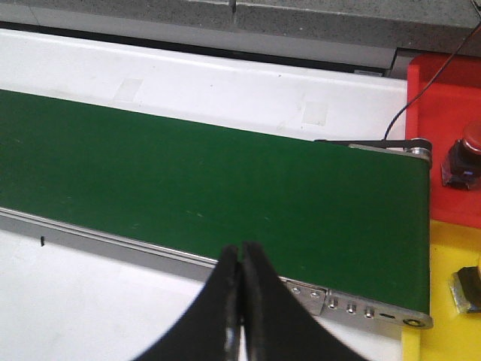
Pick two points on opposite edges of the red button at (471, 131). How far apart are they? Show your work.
Physical size ≈ 3.0 cm
Edges: (471, 121), (471, 151)
Apparent size = 151 - 121 = 30 px
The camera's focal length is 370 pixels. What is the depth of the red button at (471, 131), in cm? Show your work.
Distance = focal length × physical size / apparent size = 370 × 3.0 / 30 = 37.0 cm
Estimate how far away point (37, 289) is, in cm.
38.8
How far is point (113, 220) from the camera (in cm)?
34.6
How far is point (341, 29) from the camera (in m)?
0.474
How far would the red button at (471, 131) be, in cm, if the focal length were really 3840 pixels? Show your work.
Distance = focal length × physical size / apparent size = 3840 × 3.0 / 30 = 384.0 cm
